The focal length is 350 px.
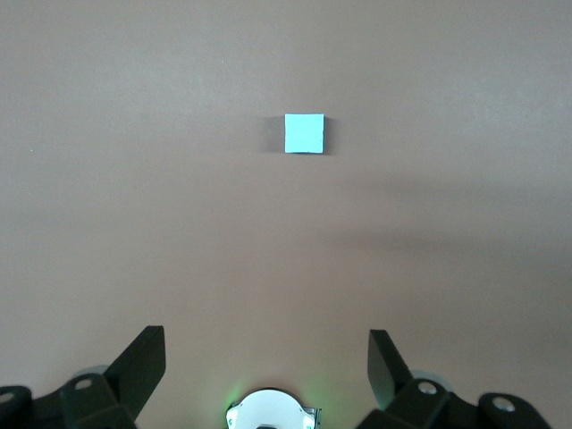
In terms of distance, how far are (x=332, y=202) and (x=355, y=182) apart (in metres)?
0.053

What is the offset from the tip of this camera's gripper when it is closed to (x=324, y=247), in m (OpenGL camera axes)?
(0.076, 0.010, -0.464)

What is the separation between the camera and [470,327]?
2.124ft

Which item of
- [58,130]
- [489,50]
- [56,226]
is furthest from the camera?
[56,226]

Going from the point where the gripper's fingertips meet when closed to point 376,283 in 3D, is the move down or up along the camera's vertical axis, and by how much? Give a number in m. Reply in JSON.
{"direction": "down", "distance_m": 0.059}

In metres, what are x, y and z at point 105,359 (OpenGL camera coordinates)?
(-0.376, -0.289, -0.703)

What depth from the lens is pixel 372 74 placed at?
0.561m

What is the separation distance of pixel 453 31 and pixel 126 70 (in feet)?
1.752

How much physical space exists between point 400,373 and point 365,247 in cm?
51.8

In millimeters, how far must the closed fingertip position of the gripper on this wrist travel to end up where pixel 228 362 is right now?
585

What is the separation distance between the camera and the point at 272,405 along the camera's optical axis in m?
0.692

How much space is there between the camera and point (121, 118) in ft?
1.945

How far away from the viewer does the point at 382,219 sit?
2.011 ft

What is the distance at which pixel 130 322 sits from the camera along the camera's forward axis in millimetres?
681

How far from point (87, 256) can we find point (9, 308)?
0.208 metres

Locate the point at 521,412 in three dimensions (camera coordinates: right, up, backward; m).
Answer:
(0.063, -0.053, -0.093)

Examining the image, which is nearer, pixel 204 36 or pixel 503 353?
pixel 204 36

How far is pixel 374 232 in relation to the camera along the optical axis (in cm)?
61.9

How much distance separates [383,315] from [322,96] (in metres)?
0.411

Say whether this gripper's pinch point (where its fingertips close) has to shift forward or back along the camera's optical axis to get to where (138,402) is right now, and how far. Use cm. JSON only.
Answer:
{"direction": "back", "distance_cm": 4.1}

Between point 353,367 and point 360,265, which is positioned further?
point 353,367

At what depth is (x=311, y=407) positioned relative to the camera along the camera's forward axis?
0.705 metres

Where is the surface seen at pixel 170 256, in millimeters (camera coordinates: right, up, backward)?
(-221, -70, -646)

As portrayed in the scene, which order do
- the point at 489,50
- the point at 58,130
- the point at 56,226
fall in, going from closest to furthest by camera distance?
the point at 489,50 < the point at 58,130 < the point at 56,226

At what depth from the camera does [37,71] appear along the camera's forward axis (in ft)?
1.904

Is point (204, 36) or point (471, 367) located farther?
point (471, 367)

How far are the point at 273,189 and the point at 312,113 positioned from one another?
0.145 m
